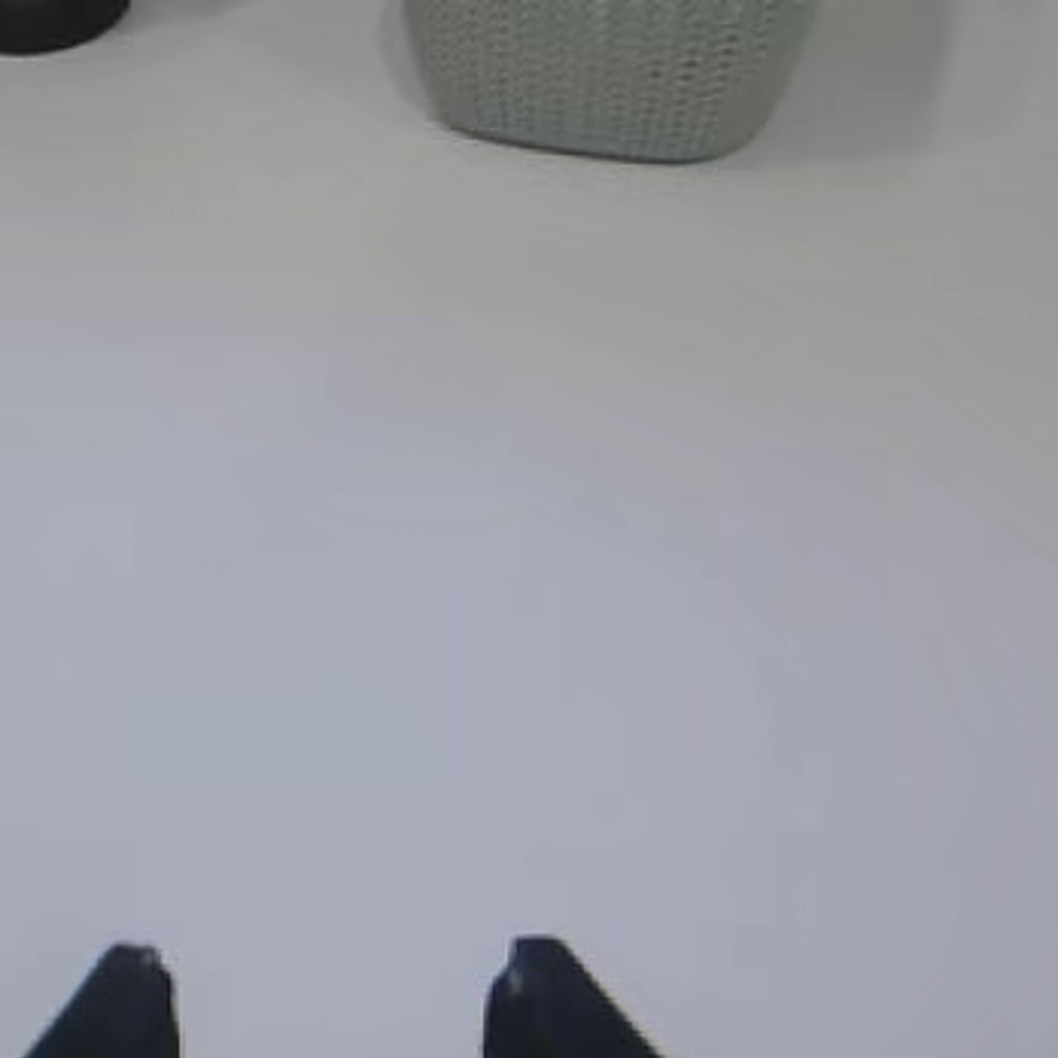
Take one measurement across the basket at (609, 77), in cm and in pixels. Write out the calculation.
Real span ≈ 12.3 cm
Opposite edges: (427, 80), (785, 80)
Span in pixels = 785 - 427 = 358 px
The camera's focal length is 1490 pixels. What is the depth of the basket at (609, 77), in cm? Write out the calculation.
Distance = focal length × real span / span in pixels = 1490 × 12.3 / 358 = 51.2 cm
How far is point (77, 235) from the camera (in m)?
0.527
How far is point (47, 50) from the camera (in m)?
0.597
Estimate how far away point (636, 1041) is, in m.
0.097
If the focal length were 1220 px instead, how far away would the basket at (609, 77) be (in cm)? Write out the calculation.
Distance = focal length × real span / span in pixels = 1220 × 12.3 / 358 = 41.9 cm
